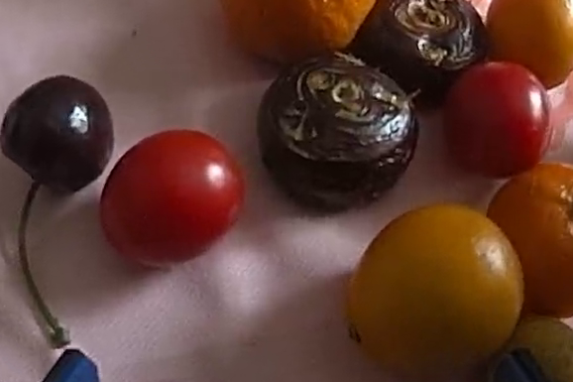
If you sort the dark brown fruit at (x=340, y=130) and the red tomato at (x=174, y=192) by negative x ascending, which is at index 0, the red tomato at (x=174, y=192) or the dark brown fruit at (x=340, y=130)?
the dark brown fruit

Approaching the red tomato at (x=174, y=192) to sweep it over to the dark brown fruit at (x=340, y=130): come at it from the left or right, in camera terms?
left

Which of the red tomato at (x=174, y=192) or the dark brown fruit at (x=340, y=130) leaves more empty space between itself and the bottom of the image?
the dark brown fruit

